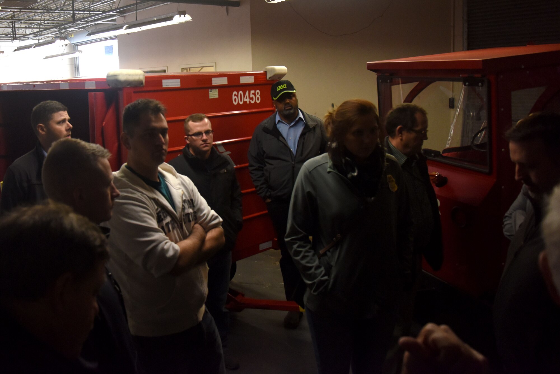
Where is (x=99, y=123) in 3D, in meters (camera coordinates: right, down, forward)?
(-1.39, -0.48, 3.61)

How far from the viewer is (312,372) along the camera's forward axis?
332cm

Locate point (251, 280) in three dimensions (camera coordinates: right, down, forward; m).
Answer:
(-0.32, 1.04, 5.21)

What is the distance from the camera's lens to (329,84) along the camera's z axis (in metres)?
7.98

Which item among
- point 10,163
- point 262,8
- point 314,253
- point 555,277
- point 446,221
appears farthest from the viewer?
point 262,8

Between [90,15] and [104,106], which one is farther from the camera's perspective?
[90,15]

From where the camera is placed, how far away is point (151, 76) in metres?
3.75

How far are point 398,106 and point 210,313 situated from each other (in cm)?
206

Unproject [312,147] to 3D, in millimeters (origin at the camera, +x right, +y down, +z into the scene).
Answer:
(278, -340, 4074)

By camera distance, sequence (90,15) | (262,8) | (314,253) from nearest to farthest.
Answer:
(314,253), (262,8), (90,15)

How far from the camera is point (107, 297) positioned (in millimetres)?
1383

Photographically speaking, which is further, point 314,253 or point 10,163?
point 10,163

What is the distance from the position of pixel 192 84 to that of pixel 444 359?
3.50 m

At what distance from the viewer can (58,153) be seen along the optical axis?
163 cm

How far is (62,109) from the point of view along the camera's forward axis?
3.49 m

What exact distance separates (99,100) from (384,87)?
2.25 m

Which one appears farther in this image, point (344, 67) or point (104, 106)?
point (344, 67)

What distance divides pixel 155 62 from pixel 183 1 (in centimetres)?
392

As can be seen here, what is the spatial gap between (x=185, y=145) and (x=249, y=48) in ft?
13.9

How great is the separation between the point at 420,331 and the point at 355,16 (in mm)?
7816

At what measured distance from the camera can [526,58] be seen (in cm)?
291

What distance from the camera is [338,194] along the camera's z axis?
215 centimetres

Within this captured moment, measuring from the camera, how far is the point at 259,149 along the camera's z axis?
13.6 feet
